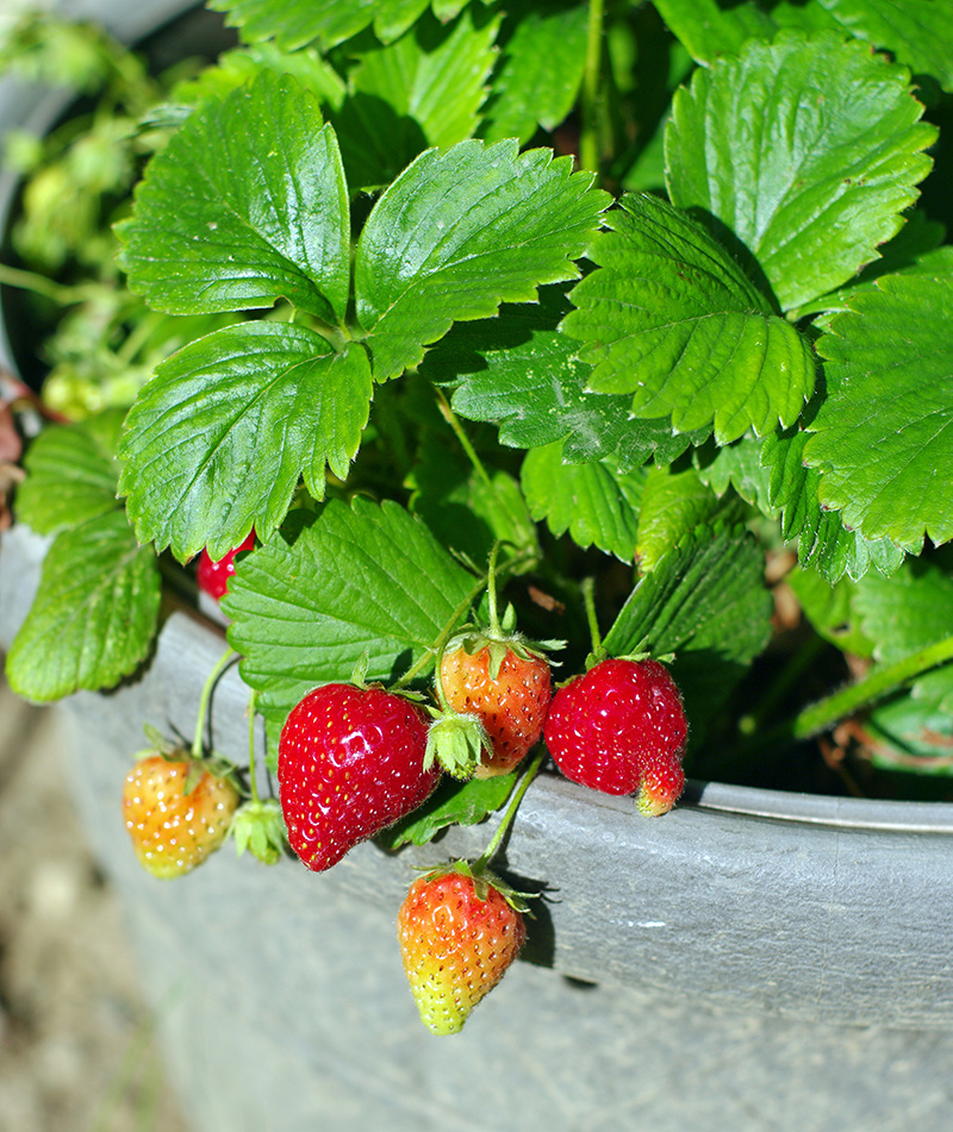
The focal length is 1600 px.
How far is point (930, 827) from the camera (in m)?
0.31
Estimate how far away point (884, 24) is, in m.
0.36
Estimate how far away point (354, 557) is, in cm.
32.9
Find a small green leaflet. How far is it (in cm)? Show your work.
Pixel: (798, 158)
Opposite edges: (691, 82), (898, 227)
Span in the image = sqrt((898 - 691)^2 + (227 - 82)^2) = 253 px
True span: about 5.5 cm
Distance from the camera = focal length * true span / span in the image = 1600 * 5.5 / 253 = 34.8 cm
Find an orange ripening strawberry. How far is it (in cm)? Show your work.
Pixel: (456, 943)
Opposite edges: (440, 1033), (466, 867)
Span in the image = sqrt((466 - 440)^2 + (1033 - 867)^2) = 168 px
True span: about 3.2 cm
Distance from the camera = focal length * true span / span in the image = 1600 * 3.2 / 168 = 30.5 cm
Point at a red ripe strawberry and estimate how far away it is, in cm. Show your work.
Pixel: (349, 769)
Opposite edges: (301, 860), (387, 693)
Span in the image = sqrt((387 - 301)^2 + (860 - 693)^2) = 188 px
True span: about 3.5 cm
Distance from the camera = focal length * true span / span in the image = 1600 * 3.5 / 188 = 29.8 cm
